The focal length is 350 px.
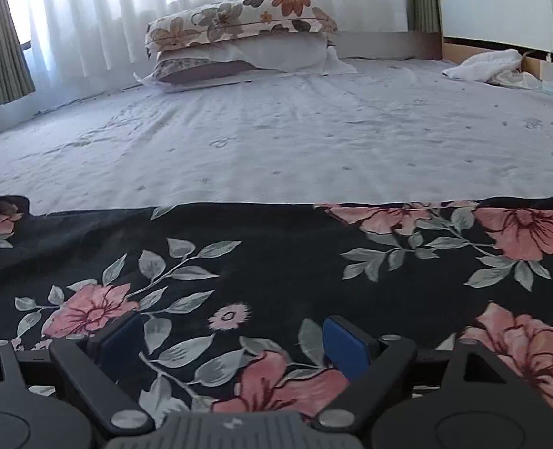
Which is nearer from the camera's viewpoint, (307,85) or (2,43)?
(307,85)

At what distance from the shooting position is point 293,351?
0.620 feet

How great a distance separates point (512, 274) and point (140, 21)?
6.151 ft

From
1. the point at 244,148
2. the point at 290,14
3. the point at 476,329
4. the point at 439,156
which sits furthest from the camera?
the point at 290,14

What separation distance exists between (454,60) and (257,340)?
1730 millimetres

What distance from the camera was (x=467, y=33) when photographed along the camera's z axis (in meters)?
1.232

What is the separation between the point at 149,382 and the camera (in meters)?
0.174

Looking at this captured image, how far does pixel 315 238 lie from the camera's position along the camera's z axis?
0.285 meters

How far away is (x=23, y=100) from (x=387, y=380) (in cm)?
222.4

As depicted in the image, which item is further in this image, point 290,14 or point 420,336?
point 290,14

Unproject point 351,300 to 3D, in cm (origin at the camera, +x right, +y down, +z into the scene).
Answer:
(4.8, 4.8, 22.1)

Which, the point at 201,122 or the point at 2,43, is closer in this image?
the point at 201,122

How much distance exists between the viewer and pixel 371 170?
0.416 m

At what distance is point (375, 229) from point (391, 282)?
0.067 meters

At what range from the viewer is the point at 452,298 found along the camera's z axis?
0.210 meters

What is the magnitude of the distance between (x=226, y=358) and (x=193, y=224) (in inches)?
6.15

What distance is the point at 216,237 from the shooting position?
0.982ft

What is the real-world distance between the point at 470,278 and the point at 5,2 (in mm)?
2217

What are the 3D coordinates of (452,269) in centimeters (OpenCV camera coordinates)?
(12.9, 3.1, 23.5)

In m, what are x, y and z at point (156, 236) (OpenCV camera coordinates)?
(-0.105, 0.010, 0.301)

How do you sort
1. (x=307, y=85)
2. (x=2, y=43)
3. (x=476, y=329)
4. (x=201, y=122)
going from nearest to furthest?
1. (x=476, y=329)
2. (x=201, y=122)
3. (x=307, y=85)
4. (x=2, y=43)

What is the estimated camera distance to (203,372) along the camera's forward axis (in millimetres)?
179

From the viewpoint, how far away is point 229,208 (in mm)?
330
